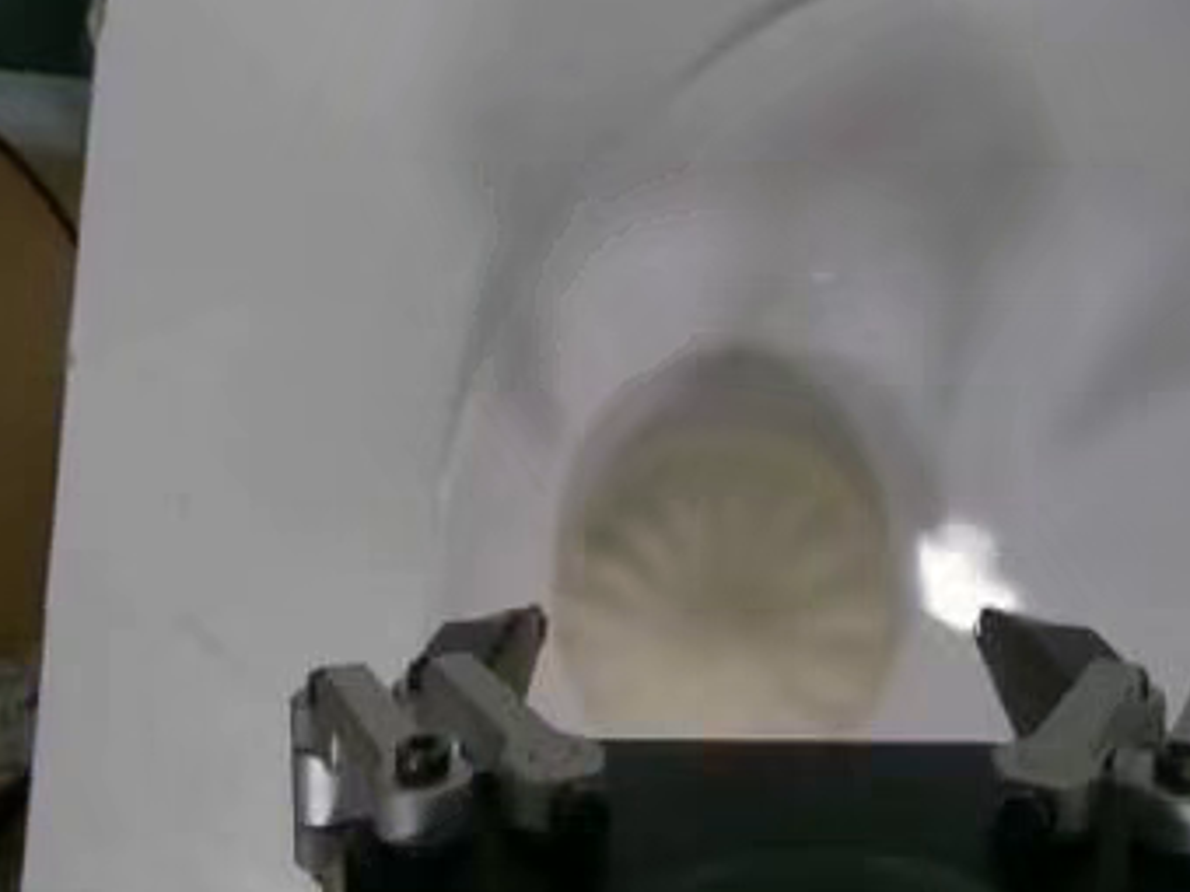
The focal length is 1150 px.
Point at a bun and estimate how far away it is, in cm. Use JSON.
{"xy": [726, 536], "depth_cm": 26.7}
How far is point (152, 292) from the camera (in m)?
0.284
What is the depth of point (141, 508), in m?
0.289
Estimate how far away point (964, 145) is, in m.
0.256
